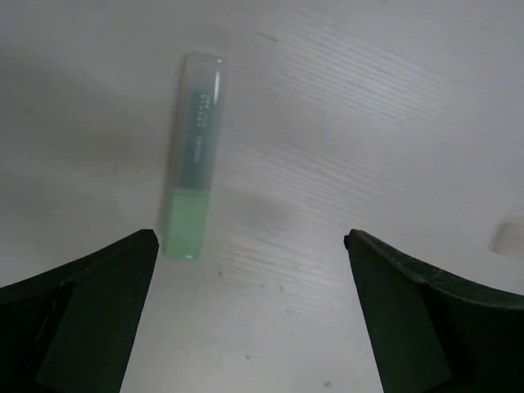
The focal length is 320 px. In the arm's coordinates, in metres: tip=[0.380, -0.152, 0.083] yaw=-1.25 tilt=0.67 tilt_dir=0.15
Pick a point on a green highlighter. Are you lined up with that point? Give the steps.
Green highlighter: pixel (201, 98)
Going straight down, the gripper lands at: (243, 207)
Offset right in the image: about -0.022 m
Offset up in the image: about 0.064 m
Image right, in the arm's axes = (cos(yaw), sin(yaw)) = (cos(-1.25), sin(-1.25)) = (0.315, -0.949)
Image up, in the arm's axes = (-sin(yaw), cos(yaw)) = (0.949, 0.315)
Move = offset right * image right + offset up * image up = -0.022 * (0.315, -0.949) + 0.064 * (0.949, 0.315) = (0.054, 0.041) m
New position = tip + move = (0.380, -0.152) + (0.054, 0.041) = (0.434, -0.111) m
Distance to move = sqrt(0.054^2 + 0.041^2) = 0.068 m
Lined up (within 0.02 m)? 0.068 >= 0.02, so no
